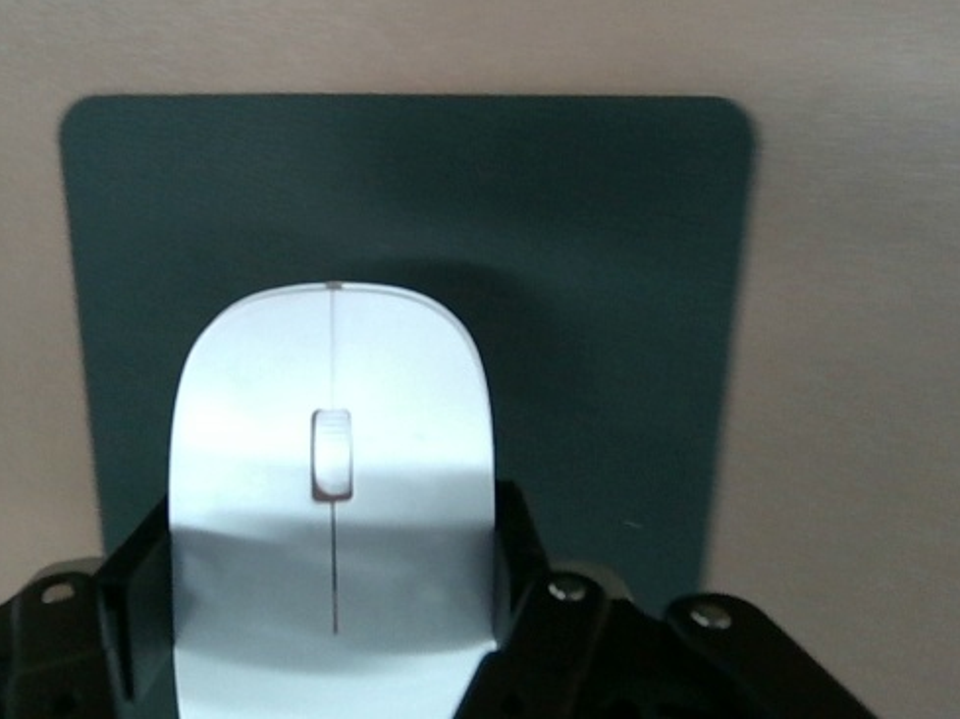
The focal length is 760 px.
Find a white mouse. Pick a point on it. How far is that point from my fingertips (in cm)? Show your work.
Where the fingertips would meet: at (343, 543), depth ≈ 16.4 cm
White mouse: at (334, 435), depth ≈ 13.0 cm
Ahead = object depth - fingertip depth = 13.0 - 16.4 = -3.4 cm
Right of the fingertips ≈ 0.1 cm
Down from the fingertips ≈ -3.2 cm
Total distance = √(ahead² + right² + down²) = √((-3.4)² + 0.1² + (-3.2)²) = 4.7 cm
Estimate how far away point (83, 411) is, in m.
0.199
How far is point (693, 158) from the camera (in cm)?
17.0
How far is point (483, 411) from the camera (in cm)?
13.4
